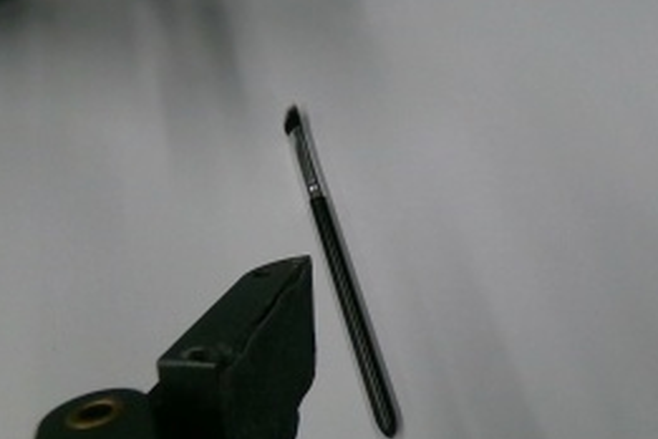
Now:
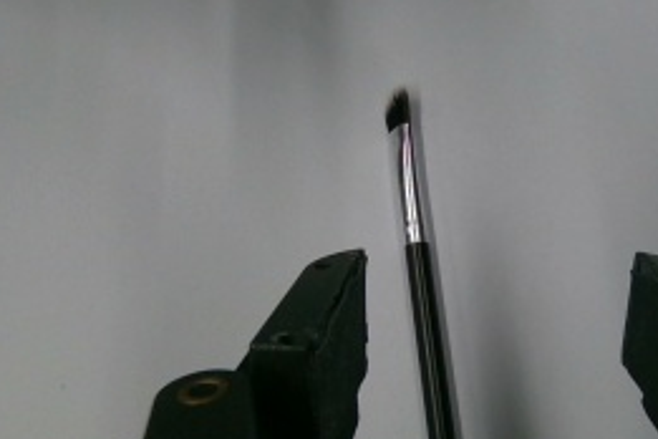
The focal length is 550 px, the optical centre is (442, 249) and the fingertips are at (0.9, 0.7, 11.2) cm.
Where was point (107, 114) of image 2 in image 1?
[69, 156]
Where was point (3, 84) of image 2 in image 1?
out of view
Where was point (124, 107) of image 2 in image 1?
[82, 149]
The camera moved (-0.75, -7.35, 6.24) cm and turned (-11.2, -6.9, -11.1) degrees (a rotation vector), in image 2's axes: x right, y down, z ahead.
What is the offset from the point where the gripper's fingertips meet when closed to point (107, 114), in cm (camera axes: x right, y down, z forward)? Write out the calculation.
In image 1: (69, 156)
Lens distortion: small
Without the rotation = (69, 156) rotated by (11.2, 6.9, 11.1) degrees = (173, -14)
Shift in y = -14 − 114 = -128 px
Pixels from centre = -14 − 249 = -263 px
Depth = (focal length × move down − pixels from centre × move ahead) ÷ shift = (550 × (-7.35) − (-263) × 6.24) ÷ (-128) = (-4042.5 − (-1641.12)) ÷ (-128) = -2401.38 ÷ (-128) = 18.8 cm
Right of the camera = (x − centre x) × depth ÷ focal length = (107 − 442) × 18.8 ÷ 550 = -11.5 cm
Down from the camera = (y − centre y) × depth ÷ focal length = (114 − 249) × 18.8 ÷ 550 = -4.6 cm
Offset = (right, down, depth) − fingertips = (-11.5, -4.6, 18.8) − (0.9, 0.7, 11.2) = (-12.4, -5.3, 7.6) cm
If I closed now, would that point be between the fingertips? no
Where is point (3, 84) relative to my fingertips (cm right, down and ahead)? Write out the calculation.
In image 1: out of view, so can't triangulate
Depth by eye ≈ 19.8 cm
Right of the camera ≈ -16.0 cm
Down from the camera ≈ -6.0 cm
Offset = (right, down, depth) − fingertips = (-16.0, -6.0, 19.8) − (0.9, 0.7, 11.2) = (-16.9, -6.7, 8.6) cm
If I closed now, would that point be between the fingertips? no
